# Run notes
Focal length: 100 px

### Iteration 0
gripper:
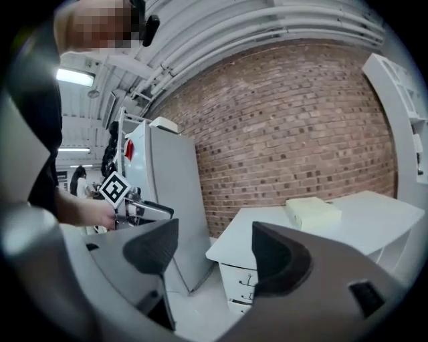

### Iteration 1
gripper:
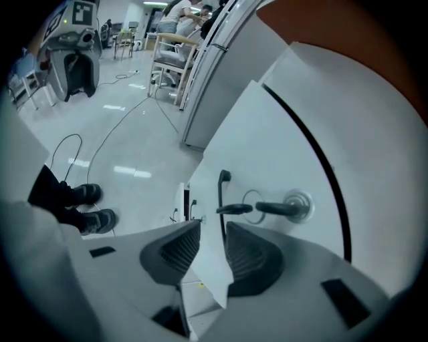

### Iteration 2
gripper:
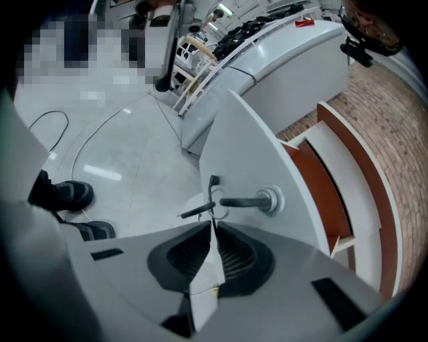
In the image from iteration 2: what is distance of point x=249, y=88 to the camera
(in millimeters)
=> That's 445 mm.
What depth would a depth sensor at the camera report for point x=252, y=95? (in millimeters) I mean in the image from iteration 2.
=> Approximately 483 mm.
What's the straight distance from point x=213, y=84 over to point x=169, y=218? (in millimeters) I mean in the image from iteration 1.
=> Close to 782 mm.
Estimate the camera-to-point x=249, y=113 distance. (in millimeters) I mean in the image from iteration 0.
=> Roughly 824 mm from the viewpoint.
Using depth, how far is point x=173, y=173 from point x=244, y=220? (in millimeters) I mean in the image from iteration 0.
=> About 631 mm.
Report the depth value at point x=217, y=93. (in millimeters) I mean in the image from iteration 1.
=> 459 mm from the camera.
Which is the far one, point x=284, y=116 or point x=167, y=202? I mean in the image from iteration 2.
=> Point x=284, y=116 is deeper.
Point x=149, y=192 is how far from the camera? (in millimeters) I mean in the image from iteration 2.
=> Its depth is about 482 mm.
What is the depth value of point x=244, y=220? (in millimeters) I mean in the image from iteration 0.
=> Maybe 657 mm.
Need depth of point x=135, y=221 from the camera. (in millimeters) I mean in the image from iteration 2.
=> Roughly 367 mm.
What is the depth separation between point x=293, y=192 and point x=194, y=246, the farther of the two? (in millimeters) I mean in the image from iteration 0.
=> 114 mm behind.
